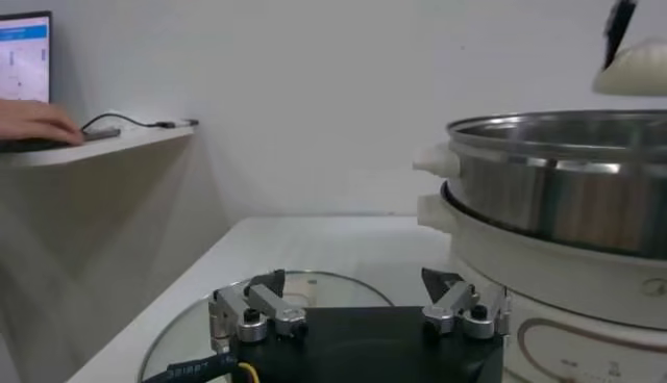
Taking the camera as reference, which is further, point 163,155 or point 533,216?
point 163,155

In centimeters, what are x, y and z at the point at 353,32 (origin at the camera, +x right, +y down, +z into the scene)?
(3.2, -30.5, 64.2)

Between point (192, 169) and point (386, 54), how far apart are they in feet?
1.571

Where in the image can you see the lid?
(314, 291)

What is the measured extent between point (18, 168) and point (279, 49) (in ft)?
1.486

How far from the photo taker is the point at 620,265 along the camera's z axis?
0.760 feet

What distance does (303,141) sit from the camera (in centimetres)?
71.4

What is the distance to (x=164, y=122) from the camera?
0.684 meters

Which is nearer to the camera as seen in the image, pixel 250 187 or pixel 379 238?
pixel 379 238

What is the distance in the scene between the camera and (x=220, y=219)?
2.588ft

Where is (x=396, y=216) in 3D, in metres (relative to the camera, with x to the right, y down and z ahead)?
(0.125, 0.047, 0.718)

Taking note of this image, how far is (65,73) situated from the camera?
73.8 cm

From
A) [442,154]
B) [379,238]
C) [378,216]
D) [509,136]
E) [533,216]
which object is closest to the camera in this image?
[533,216]

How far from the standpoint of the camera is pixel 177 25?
0.680 meters

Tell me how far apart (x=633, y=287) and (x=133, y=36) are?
2.847 feet

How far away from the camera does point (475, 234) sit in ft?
1.034

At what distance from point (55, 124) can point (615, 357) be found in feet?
2.230

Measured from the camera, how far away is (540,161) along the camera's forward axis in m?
0.245
